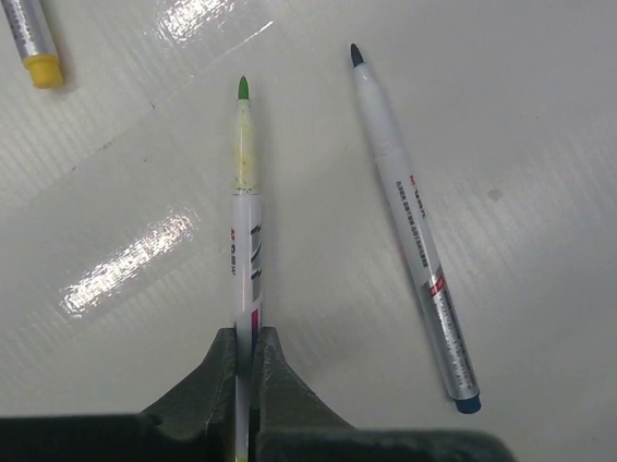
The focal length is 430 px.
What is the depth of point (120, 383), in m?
0.16
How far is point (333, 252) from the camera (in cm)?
14.9
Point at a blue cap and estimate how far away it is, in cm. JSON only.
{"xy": [470, 405], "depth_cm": 15.4}
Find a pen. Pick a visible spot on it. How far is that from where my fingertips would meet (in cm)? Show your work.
Where the fingertips would meet: at (250, 336), depth ≈ 14.8 cm
Pen: at (392, 162), depth ≈ 13.8 cm
Ahead = object depth - fingertip depth = 13.8 - 14.8 = -1.0 cm
Right of the fingertips ≈ 4.7 cm
Down from the fingertips ≈ -5.8 cm
Total distance = √(ahead² + right² + down²) = √((-1.0)² + 4.7² + (-5.8)²) = 7.5 cm
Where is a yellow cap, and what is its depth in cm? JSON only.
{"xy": [44, 65], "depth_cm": 13.1}
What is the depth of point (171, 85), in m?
0.14
